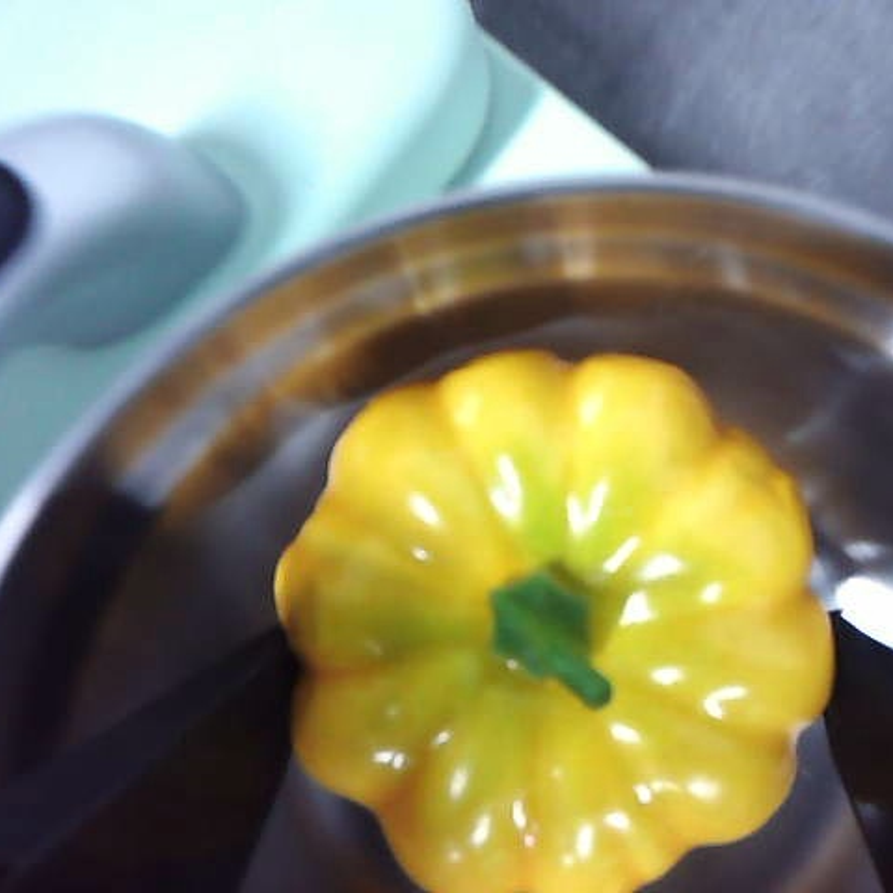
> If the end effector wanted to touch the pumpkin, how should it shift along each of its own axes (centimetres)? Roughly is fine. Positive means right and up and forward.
(0, 2, -2)
